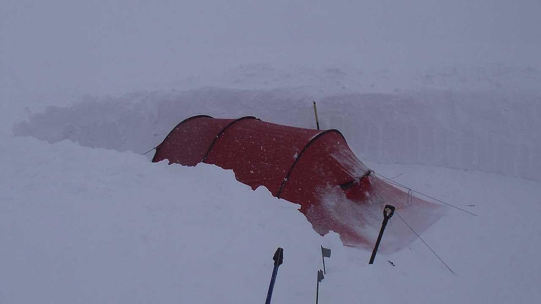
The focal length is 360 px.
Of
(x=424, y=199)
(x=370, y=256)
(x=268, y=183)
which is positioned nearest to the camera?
(x=370, y=256)

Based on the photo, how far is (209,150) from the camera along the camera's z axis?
6008 mm

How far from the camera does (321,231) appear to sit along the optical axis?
4941mm

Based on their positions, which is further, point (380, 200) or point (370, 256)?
point (380, 200)

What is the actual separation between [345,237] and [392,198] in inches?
54.5

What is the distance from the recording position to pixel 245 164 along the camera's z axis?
221 inches

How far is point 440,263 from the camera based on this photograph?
4.58m

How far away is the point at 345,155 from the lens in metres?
5.68

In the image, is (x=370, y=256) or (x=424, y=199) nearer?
(x=370, y=256)

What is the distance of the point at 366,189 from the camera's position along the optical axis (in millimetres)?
5484

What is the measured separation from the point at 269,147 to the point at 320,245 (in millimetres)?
2254

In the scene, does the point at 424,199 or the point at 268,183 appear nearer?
the point at 268,183

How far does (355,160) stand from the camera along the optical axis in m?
5.77

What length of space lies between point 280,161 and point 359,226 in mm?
1500

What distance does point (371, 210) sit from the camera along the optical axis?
5434 mm

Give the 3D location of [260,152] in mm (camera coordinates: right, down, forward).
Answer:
(-150, 10, 5625)

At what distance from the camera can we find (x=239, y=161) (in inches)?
223

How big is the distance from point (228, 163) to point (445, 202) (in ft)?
12.9

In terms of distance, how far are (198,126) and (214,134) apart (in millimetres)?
534

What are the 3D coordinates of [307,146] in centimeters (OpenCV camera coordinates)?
(58, -8, 552)

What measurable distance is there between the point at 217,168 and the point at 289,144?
4.28 ft

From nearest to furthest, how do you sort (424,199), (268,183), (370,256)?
1. (370,256)
2. (268,183)
3. (424,199)

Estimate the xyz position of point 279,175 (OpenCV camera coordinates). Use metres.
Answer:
(0.13, 0.35, 5.37)
